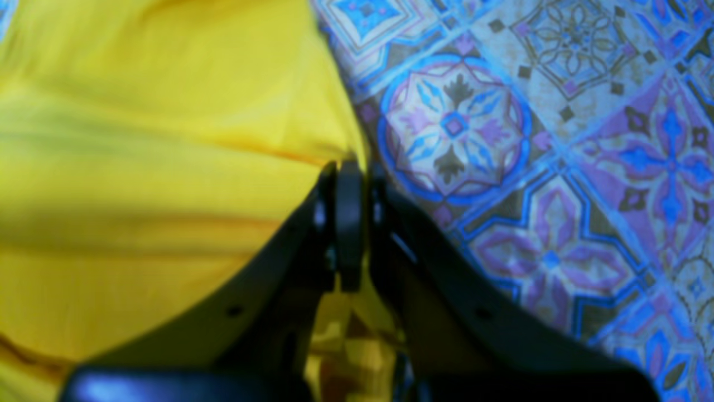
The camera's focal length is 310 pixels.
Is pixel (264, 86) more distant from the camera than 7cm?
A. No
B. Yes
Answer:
B.
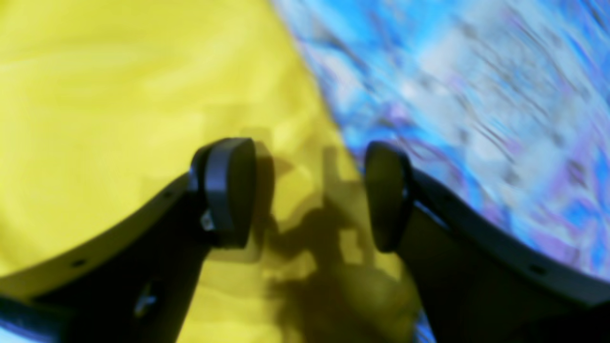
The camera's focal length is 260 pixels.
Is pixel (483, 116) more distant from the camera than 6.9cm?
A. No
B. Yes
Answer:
B.
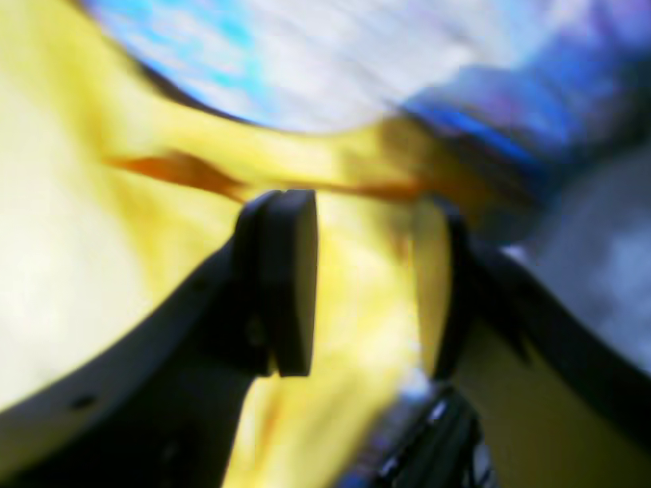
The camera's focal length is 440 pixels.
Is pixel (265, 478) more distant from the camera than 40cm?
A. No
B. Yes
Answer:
A.
